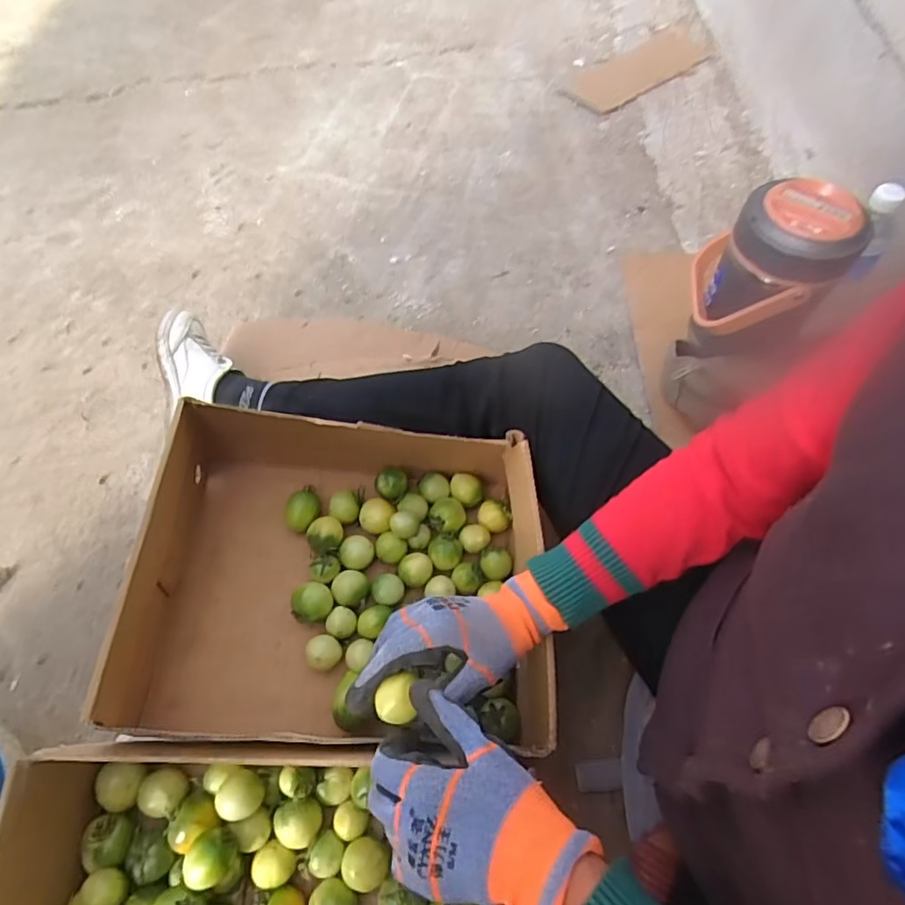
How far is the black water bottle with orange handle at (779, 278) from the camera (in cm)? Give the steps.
Opposite edges: (838, 186), (695, 354)
Real size ≈ 28.3 cm
Size in pixels = √((838 - 695)² + (354 - 186)²) = 221 px
Focal length ≈ 560 px
Depth = focal length · real size / size in pixels = 560 · 28.3 / 221 = 71.7 cm
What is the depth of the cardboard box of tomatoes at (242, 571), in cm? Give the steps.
Opposite edges: (89, 693), (557, 693)
Real size ≈ 42.7 cm
Size in pixels = 557 - 89 = 468 px
Depth = focal length · real size / size in pixels = 560 · 42.7 / 468 = 51.1 cm
